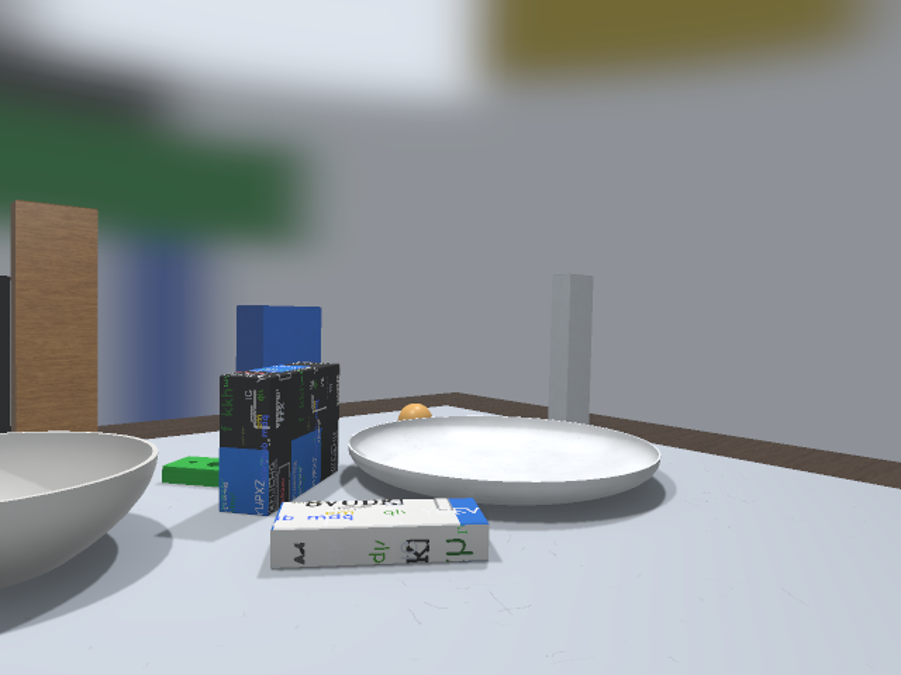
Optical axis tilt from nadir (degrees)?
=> 88°
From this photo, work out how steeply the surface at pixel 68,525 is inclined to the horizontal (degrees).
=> 61°
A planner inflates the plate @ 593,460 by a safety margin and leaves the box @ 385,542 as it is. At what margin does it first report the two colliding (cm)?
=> 2.0 centimetres
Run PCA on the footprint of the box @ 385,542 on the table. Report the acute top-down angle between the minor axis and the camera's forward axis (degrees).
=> 8°
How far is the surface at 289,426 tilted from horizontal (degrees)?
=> 90°
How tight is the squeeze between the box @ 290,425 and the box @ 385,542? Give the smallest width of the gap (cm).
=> 4.1 centimetres
